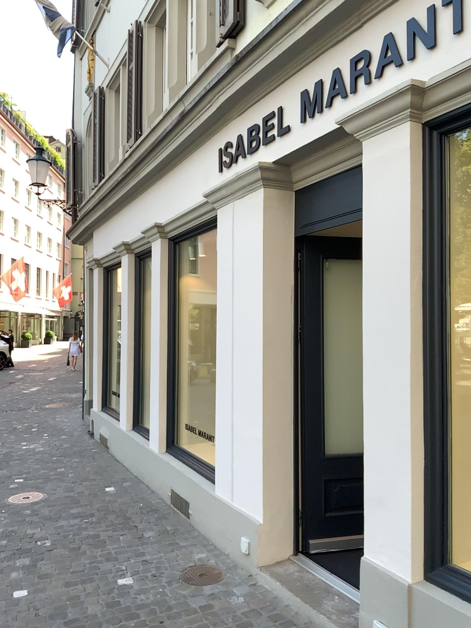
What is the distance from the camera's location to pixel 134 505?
4781 mm

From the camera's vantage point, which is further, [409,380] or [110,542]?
[110,542]

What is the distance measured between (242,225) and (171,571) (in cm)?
238

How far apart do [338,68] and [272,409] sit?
6.83ft

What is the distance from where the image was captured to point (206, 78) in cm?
389

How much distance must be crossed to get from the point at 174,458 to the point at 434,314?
3205mm

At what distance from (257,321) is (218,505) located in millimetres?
1446

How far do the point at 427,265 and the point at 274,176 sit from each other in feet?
4.74

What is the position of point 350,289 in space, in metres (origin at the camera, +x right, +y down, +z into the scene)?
(0.84, -0.17, 3.84)

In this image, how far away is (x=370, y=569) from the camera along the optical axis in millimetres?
2506

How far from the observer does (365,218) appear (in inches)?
101

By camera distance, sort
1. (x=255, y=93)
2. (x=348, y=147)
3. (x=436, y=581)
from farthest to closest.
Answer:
(x=255, y=93), (x=348, y=147), (x=436, y=581)

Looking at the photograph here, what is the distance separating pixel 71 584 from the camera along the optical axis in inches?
131

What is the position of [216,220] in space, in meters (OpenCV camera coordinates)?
(-0.16, -0.72, 4.14)

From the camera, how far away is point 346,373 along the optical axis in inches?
150

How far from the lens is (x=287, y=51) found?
3.02 metres

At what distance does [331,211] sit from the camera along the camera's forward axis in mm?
3527

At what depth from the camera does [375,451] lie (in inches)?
97.8

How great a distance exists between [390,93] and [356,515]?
272 cm

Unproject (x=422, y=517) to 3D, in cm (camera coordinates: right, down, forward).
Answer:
(83, 92, 234)

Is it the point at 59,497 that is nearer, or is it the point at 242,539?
the point at 242,539

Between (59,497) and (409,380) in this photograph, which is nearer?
(409,380)

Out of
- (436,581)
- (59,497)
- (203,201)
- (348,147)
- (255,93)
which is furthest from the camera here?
(59,497)
